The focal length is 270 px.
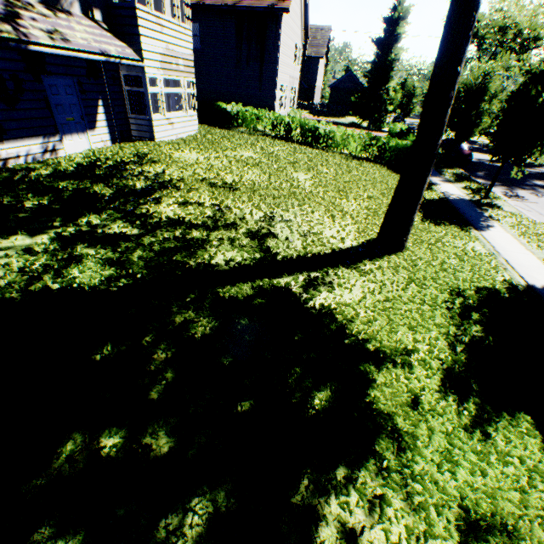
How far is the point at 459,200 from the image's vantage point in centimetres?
1356

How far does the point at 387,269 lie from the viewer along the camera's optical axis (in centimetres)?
671

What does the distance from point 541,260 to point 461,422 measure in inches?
319

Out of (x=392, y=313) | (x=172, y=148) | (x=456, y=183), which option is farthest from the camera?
(x=456, y=183)

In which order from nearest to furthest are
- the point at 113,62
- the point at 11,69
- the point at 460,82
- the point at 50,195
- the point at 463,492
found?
the point at 463,492 → the point at 50,195 → the point at 11,69 → the point at 113,62 → the point at 460,82

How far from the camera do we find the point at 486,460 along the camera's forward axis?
3.34 metres

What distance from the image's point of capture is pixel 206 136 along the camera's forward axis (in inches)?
580

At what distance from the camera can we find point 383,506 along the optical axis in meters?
2.64

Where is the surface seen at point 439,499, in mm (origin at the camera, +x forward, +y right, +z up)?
(2846, 1756, -2379)

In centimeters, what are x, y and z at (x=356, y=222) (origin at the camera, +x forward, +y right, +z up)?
(883, 274, 161)

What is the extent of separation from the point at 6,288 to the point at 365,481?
522 centimetres

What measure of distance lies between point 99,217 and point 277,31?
20927 mm

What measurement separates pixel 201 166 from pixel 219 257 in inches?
262

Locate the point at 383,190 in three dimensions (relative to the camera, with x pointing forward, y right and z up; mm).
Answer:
(12812, 5265, 3824)

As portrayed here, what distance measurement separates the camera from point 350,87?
139 ft

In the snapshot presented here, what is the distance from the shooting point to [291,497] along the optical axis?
2602 mm

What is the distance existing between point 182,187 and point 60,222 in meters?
3.59

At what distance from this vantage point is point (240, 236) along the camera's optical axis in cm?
654

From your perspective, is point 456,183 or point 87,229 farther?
point 456,183

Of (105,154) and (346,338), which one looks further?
(105,154)

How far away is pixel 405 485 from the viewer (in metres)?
2.89

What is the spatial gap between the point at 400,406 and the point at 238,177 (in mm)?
9146

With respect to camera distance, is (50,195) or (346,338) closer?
(346,338)
